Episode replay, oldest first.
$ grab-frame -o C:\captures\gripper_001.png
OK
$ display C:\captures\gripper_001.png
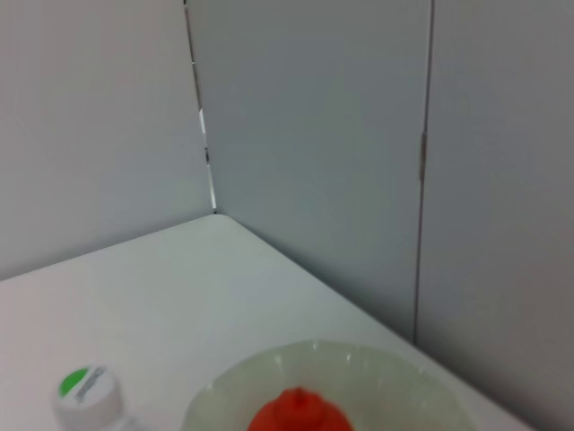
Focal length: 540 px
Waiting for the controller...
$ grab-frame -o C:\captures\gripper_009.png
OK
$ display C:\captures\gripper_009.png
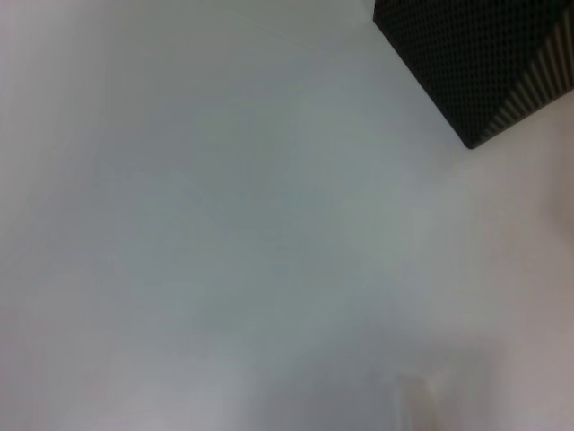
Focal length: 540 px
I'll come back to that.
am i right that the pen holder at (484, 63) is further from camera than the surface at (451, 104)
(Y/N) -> N.
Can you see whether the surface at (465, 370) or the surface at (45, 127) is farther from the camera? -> The surface at (45, 127).
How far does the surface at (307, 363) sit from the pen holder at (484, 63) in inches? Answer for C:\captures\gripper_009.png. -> Around 4.6 inches.
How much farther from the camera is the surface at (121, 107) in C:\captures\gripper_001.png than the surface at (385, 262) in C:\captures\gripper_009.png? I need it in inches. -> 20.6 inches.
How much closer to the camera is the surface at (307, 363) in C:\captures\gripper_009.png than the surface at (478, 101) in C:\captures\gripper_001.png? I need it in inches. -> 8.9 inches.
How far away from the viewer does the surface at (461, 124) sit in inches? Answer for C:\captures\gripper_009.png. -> Around 8.1 inches.
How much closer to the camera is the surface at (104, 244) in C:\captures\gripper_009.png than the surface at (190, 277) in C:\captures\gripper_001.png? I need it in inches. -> 18.1 inches.
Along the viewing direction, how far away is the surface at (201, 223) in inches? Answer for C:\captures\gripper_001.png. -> Around 31.4 inches.
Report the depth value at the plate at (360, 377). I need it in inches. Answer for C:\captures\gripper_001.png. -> Around 17.8 inches.
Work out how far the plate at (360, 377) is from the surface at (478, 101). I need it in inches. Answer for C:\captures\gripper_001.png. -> Around 9.5 inches.
